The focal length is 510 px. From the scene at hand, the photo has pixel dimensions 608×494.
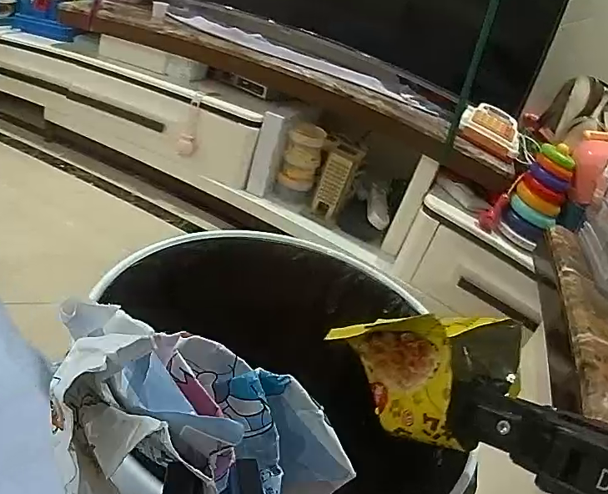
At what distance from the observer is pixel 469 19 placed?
1.10m

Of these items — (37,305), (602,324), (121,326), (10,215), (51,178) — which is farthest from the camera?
(51,178)

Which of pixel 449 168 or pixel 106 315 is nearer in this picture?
pixel 106 315

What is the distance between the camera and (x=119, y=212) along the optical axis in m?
1.19

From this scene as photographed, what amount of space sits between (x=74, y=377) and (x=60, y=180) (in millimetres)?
1293

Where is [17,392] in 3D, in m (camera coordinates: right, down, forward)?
(-0.108, 0.053, 0.169)

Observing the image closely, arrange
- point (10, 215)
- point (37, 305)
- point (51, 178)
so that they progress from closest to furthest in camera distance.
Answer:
point (37, 305)
point (10, 215)
point (51, 178)

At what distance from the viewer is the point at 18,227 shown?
3.387ft

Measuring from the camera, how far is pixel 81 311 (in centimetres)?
11.3

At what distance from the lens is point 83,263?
3.280 feet

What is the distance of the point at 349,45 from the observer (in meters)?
1.22

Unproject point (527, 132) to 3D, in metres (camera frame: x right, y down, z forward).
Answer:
(0.558, -0.300, 1.184)

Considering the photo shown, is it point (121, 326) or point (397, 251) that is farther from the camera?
point (397, 251)

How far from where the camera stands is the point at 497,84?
118.3 cm

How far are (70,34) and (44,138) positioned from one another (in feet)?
1.06

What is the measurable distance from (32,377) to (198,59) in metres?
1.10

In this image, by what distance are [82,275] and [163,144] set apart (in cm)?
41.5

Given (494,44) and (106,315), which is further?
(494,44)

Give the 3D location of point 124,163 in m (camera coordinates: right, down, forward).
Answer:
(-0.467, -0.236, 1.319)

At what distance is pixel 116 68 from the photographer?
119.4 centimetres

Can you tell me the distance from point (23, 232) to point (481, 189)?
104.5 centimetres

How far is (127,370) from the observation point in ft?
0.35

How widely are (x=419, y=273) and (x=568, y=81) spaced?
0.74 metres
